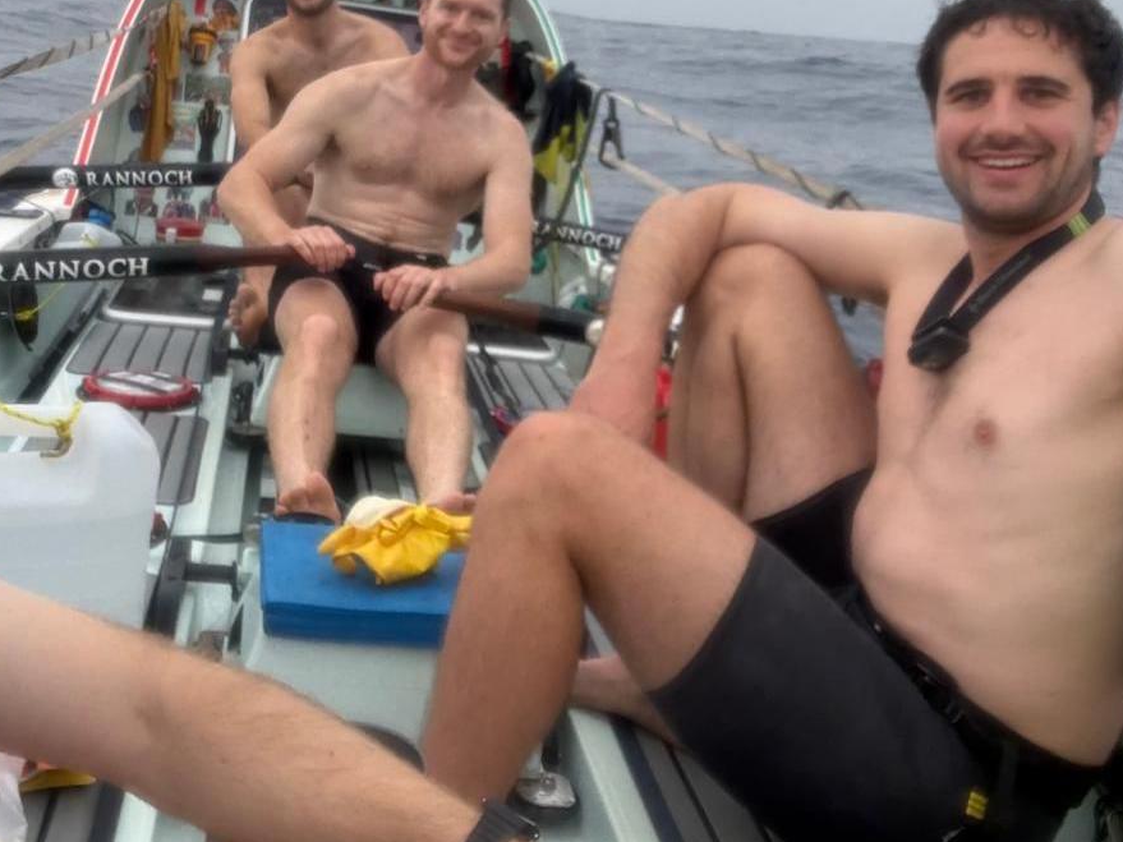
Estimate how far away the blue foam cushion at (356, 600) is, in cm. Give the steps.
Edges: (259, 574), (454, 596)
True size ≈ 36.9 cm
Size in the image = √((454 − 259)² + (596 − 574)²) = 196 px
Focal length ≈ 1490 px
Distance from the camera = focal length × true size ÷ size in the image = 1490 × 36.9 ÷ 196 = 280.5 cm
